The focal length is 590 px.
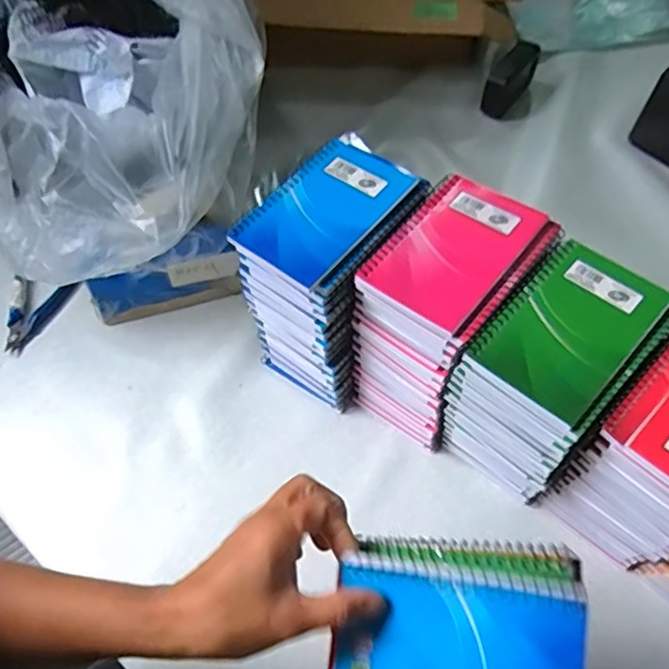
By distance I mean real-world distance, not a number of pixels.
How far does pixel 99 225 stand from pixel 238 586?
33.9cm

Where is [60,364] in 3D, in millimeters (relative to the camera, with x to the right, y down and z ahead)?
(-280, 32, 583)

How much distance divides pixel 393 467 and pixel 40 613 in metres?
0.32

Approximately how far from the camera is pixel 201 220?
540 millimetres

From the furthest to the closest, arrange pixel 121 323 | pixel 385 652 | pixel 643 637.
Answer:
1. pixel 121 323
2. pixel 643 637
3. pixel 385 652

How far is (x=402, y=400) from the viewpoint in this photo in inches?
19.91

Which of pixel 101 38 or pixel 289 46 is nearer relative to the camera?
pixel 101 38

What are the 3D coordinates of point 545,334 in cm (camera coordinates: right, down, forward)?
(13.9, 0.3, 40.5)

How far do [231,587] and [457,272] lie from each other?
267mm

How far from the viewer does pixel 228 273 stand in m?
0.62

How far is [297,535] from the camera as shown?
12.61 inches

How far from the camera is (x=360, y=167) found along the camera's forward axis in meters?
0.49

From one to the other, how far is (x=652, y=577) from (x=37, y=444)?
545 mm

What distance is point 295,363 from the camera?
54.3 cm

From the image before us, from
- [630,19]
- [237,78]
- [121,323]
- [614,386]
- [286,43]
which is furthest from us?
[630,19]

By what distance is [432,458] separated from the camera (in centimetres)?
53.3

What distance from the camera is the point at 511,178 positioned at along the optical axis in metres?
0.69

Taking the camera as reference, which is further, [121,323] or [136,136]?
[121,323]

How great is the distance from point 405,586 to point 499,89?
2.033 ft

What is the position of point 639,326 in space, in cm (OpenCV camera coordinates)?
(20.2, -0.2, 41.0)

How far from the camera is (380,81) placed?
2.661 ft

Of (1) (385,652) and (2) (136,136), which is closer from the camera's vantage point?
(1) (385,652)

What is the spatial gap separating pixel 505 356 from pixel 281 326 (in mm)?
200
